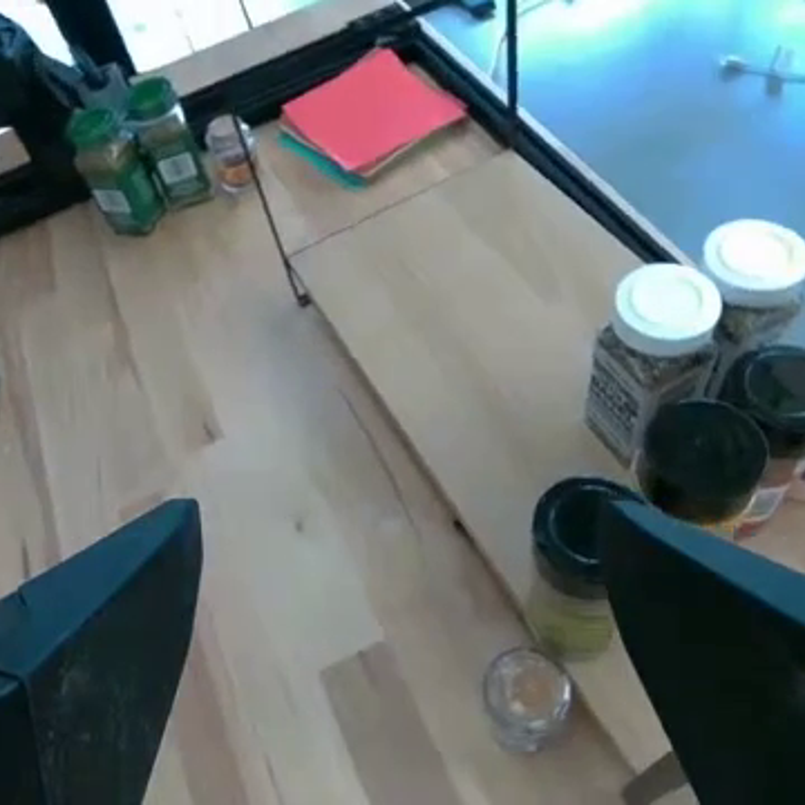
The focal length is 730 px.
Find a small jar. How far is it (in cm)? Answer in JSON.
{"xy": [651, 358], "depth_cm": 32.6}
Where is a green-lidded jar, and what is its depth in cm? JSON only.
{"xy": [110, 166], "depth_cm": 60.2}
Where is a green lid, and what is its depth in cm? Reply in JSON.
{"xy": [150, 97], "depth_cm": 60.3}
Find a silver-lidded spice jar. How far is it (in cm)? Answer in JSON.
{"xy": [756, 253], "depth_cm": 32.6}
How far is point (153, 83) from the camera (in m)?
0.61
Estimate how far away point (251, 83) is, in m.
0.75
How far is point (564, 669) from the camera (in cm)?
34.1
